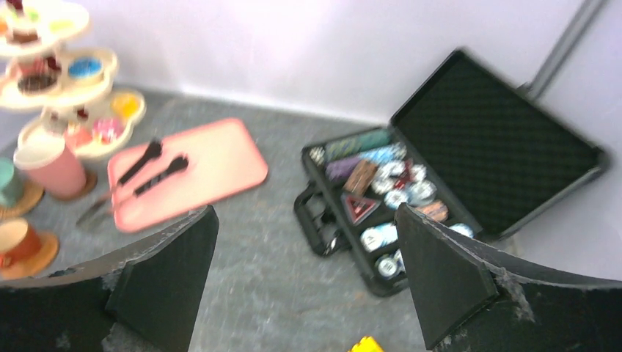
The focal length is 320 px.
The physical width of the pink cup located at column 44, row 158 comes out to 8.6 cm.
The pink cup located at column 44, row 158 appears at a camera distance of 58.7 cm.
